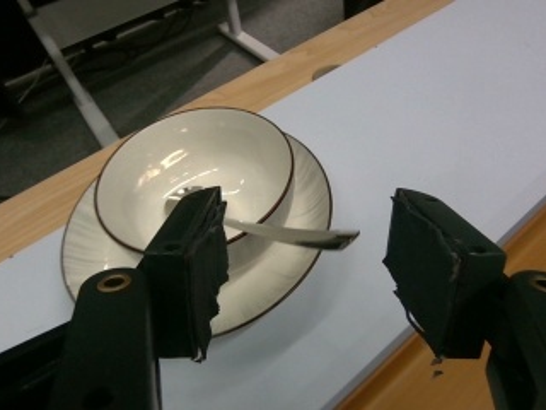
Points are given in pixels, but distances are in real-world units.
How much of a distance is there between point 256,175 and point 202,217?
157 millimetres

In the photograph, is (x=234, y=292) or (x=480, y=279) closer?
(x=480, y=279)

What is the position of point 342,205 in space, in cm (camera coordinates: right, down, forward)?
(5.0, 0.1, 27.0)

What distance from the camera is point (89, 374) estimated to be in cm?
5.1

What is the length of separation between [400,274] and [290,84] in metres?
0.345

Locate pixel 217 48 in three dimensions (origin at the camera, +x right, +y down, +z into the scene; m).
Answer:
(-0.264, -0.744, 1.752)

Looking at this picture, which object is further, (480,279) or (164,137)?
(164,137)

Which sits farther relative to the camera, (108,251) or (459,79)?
(459,79)

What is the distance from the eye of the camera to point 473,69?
35.2cm

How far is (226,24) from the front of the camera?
6.055ft

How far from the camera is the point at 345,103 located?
0.344 meters

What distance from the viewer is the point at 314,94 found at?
359mm

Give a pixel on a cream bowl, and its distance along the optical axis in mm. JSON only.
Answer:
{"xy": [193, 175], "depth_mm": 253}

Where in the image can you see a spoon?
(287, 233)

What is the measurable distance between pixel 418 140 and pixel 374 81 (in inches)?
3.62

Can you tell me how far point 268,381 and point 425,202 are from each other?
149mm

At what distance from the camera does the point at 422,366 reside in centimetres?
19.2

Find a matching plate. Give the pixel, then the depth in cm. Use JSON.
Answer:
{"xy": [287, 263], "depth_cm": 23.0}

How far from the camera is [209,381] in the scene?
0.205 m

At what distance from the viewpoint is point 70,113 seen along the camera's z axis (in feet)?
5.165
